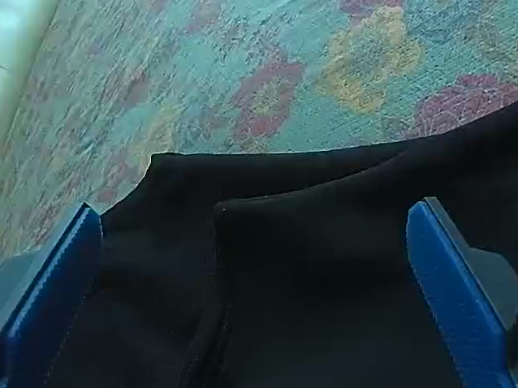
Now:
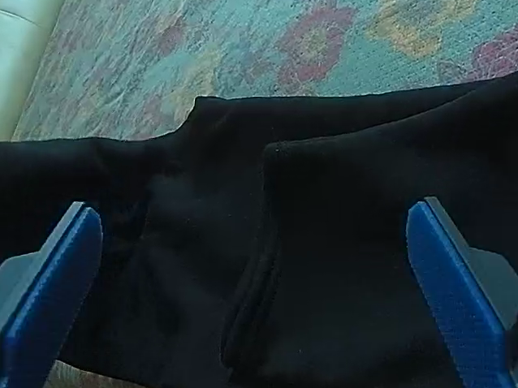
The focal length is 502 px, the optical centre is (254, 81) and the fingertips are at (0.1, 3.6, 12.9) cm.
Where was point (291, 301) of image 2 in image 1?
[242, 358]
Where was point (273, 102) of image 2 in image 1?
[227, 158]
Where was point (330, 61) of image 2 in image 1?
[280, 116]
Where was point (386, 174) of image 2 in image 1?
[331, 230]
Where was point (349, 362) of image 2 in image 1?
out of view
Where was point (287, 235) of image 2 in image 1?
[236, 290]
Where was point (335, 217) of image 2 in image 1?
[279, 277]
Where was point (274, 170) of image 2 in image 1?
[223, 227]
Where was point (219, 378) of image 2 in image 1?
out of view
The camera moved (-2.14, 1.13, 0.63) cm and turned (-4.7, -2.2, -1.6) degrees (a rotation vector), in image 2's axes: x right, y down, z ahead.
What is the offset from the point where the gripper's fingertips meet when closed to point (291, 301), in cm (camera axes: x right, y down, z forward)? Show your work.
Match in image 1: (242, 358)
Lens distortion: too large to triangulate
Depth by eye ≈ 25.1 cm
Right of the camera ≈ 2.0 cm
Down from the camera ≈ 11.9 cm
From the fingertips = (right, down, depth) − fingertips = (2.0, 11.9, 25.1) − (0.1, 3.6, 12.9) = (1.9, 8.3, 12.2) cm
If I closed now, would that point be between the fingertips? no
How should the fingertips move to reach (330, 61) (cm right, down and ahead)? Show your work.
Match in image 1: (280, 116)
Lens distortion: small
With the camera's turn undone = (280, 116) rotated by (4.7, 2.2, 1.6) degrees = (299, 76)
Shift in x = 299 − 330 = -31 px
Pixels from centre = 299 − 254 = 45 px
Depth = (focal length × move right − pixels from centre × move ahead) ÷ shift = (502 × (-2.14) − 45 × 0.63) ÷ (-31) = (-1074.28 − 28.35) ÷ (-31) = -1102.63 ÷ (-31) = 35.6 cm
Right of the camera = (x − centre x) × depth ÷ focal length = (330 − 254) × 35.6 ÷ 502 = 5.4 cm
Down from the camera = (y − centre y) × depth ÷ focal length = (61 − 81) × 35.6 ÷ 502 = -1.4 cm
From the fingertips = (right, down, depth) − fingertips = (5.4, -1.4, 35.6) − (0.1, 3.6, 12.9) = (5.3, -5.0, 22.7) cm
If I closed now, would that point be between the fingertips? no
